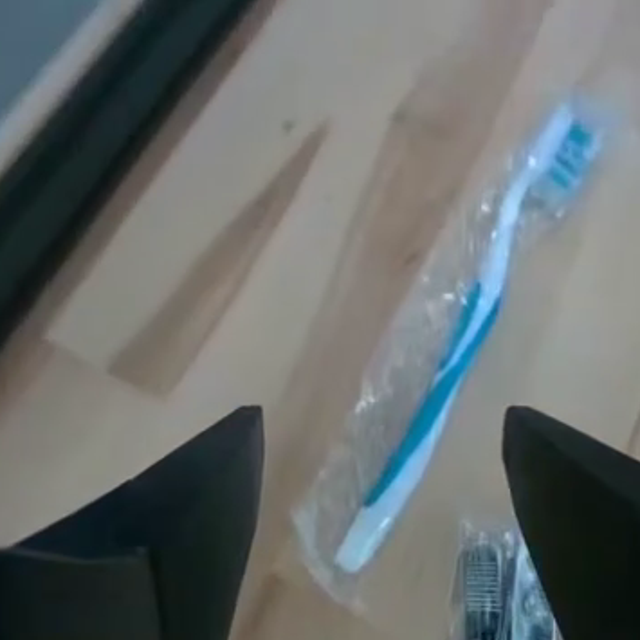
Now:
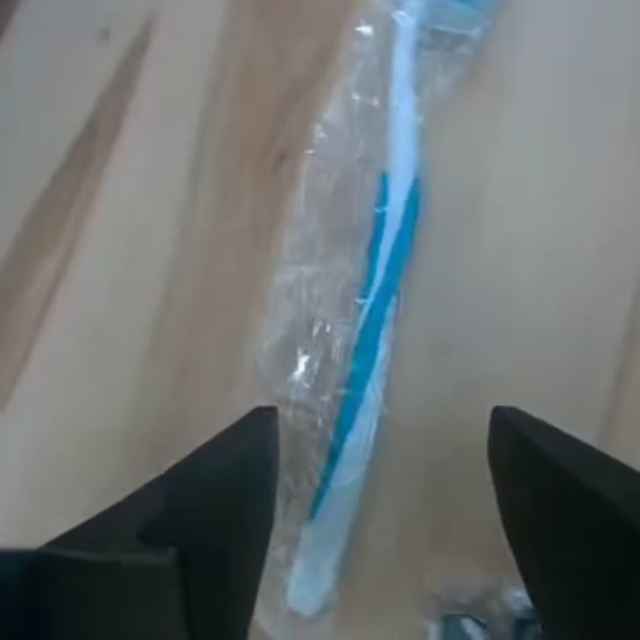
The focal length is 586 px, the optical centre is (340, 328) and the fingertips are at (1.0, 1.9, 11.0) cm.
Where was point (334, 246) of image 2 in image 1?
[430, 329]
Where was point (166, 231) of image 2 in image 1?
[312, 291]
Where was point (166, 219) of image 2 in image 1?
[314, 281]
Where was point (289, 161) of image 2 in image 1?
[416, 261]
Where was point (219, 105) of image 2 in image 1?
[370, 204]
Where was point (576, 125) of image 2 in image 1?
[619, 287]
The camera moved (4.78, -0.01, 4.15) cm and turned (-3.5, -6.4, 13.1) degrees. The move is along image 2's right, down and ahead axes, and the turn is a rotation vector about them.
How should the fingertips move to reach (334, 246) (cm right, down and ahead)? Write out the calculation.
In image 1: (430, 329)
Lens distortion: small
Corrected for the turn = (430, 329) rotated by (3.5, 6.4, -13.1) degrees = (492, 264)
Disparity in x = 492 - 334 = 158 px
Pixels from centre = 492 - 340 = 152 px
Depth = (focal length * move right - pixels from centre * move ahead) / disparity = (586 * 4.78 - 152 * 4.15) / 158 = (2801.08 - 630.8) / 158 = 2170.28 / 158 = 13.7 cm
Right of the camera = (x - centre x) * depth / focal length = (334 - 340) * 13.7 / 586 = -0.1 cm
Down from the camera = (y - centre y) * depth / focal length = (246 - 328) * 13.7 / 586 = -1.9 cm
Offset = (right, down, depth) - fingertips = (-0.1, -1.9, 13.7) - (1.0, 1.9, 11.0) = (-1.1, -3.8, 2.7) cm
Between the fingers? no
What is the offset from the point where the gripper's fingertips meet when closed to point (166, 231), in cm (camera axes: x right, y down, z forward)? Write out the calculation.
In image 1: (312, 291)
Lens distortion: small
Corrected for the turn = (312, 291) rotated by (3.5, 6.4, -13.1) degrees = (365, 255)
Disparity in x = 365 - 166 = 199 px
Pixels from centre = 365 - 340 = 25 px
Depth = (focal length * move right - pixels from centre * move ahead) / disparity = (586 * 4.78 - 25 * 4.15) / 199 = (2801.08 - 103.75) / 199 = 2697.33 / 199 = 13.6 cm
Right of the camera = (x - centre x) * depth / focal length = (166 - 340) * 13.6 / 586 = -4.0 cm
Down from the camera = (y - centre y) * depth / focal length = (231 - 328) * 13.6 / 586 = -2.3 cm
Offset = (right, down, depth) - fingertips = (-4.0, -2.3, 13.6) - (1.0, 1.9, 11.0) = (-5.0, -4.2, 2.6) cm
Between the fingers? no
